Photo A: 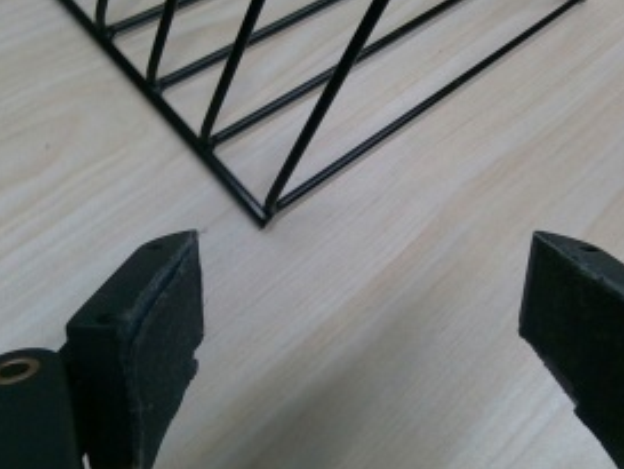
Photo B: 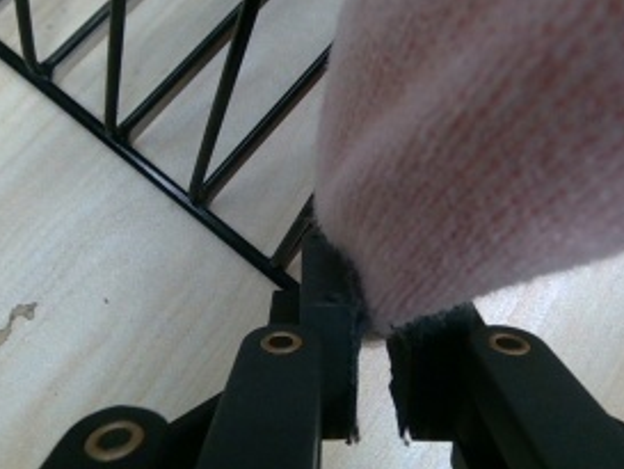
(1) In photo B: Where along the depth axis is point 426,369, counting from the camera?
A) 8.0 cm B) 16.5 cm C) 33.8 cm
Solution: A) 8.0 cm
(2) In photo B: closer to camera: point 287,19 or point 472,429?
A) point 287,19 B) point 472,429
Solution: B) point 472,429
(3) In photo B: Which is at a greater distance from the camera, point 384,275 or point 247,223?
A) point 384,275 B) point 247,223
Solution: B) point 247,223
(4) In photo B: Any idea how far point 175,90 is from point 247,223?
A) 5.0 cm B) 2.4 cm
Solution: A) 5.0 cm
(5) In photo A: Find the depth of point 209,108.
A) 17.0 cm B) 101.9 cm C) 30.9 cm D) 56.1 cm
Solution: A) 17.0 cm
